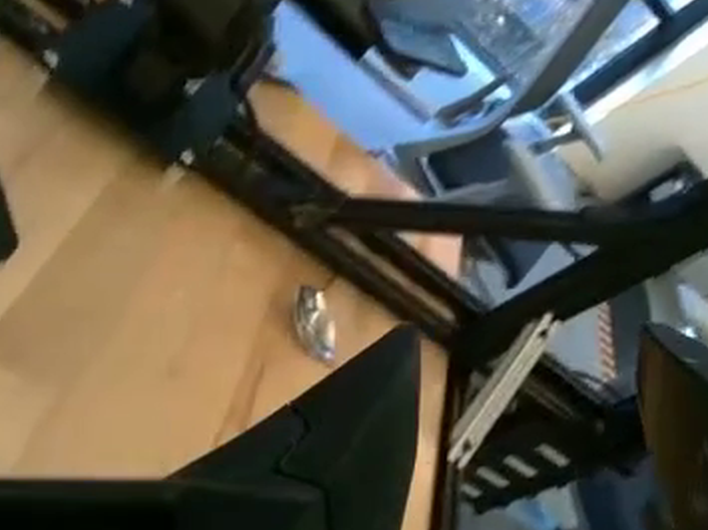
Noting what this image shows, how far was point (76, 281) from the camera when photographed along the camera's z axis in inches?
16.69

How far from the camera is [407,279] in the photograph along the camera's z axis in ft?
2.048

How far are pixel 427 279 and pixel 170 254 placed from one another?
25.6 cm

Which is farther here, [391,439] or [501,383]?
[501,383]

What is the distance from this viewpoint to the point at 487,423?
0.568 metres

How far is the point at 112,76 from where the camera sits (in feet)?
1.601

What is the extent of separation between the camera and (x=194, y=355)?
45.2 centimetres

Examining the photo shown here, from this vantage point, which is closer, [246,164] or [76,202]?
[76,202]

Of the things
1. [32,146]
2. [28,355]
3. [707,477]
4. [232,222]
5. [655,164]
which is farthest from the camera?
[655,164]

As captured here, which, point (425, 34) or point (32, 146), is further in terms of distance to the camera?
point (425, 34)

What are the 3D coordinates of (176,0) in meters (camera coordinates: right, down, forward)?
(-0.112, -0.169, 0.425)

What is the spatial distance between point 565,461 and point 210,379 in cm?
44.7

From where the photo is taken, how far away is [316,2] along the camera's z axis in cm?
70.2

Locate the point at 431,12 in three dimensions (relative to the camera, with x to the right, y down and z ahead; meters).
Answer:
(0.100, -0.323, 0.809)

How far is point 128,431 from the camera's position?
15.77 inches

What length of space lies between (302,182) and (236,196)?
0.196 ft

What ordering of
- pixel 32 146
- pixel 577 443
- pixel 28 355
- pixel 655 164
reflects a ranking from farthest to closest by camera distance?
pixel 655 164
pixel 577 443
pixel 32 146
pixel 28 355

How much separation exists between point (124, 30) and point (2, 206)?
0.881 ft

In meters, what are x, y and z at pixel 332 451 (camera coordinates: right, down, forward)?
(-0.002, 0.018, 0.065)

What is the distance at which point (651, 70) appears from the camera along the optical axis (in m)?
2.729

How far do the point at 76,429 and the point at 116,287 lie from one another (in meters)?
0.094

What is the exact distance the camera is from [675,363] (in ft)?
0.269

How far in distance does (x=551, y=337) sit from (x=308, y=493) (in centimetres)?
54.7
